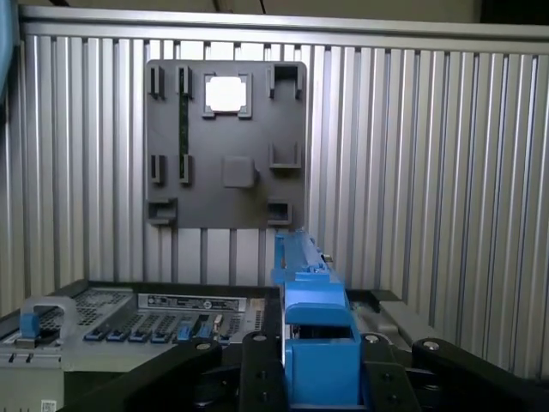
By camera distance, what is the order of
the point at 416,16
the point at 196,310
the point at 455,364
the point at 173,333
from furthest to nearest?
the point at 416,16 → the point at 196,310 → the point at 173,333 → the point at 455,364

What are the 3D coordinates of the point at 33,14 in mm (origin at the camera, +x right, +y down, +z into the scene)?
(-308, -252, 432)

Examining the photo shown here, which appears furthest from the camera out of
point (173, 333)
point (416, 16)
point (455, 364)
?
point (416, 16)

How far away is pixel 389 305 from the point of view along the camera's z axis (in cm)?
38.8

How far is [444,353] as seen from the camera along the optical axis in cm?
10.4

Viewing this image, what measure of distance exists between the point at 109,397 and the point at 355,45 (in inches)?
18.65

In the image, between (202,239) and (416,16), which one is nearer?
(202,239)

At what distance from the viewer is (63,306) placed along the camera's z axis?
1.043 feet

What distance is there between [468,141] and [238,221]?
0.33 meters

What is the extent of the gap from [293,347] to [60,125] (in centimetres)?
47.0

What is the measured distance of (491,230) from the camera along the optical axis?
0.46 metres

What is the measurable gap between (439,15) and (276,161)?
3.967 feet

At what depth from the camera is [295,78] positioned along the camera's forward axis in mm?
433

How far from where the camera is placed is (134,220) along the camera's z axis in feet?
1.47

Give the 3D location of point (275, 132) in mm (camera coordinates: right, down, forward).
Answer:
(2, -100, 438)

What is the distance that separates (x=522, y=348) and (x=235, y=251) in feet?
1.40

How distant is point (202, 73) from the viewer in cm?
42.6

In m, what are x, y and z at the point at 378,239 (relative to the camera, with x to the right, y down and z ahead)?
(0.141, 0.039, 0.457)

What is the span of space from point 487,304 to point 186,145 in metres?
0.46

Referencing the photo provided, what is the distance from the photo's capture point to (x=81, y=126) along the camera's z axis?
44.1cm

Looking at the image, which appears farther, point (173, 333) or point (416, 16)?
point (416, 16)

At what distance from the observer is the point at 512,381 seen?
0.290ft
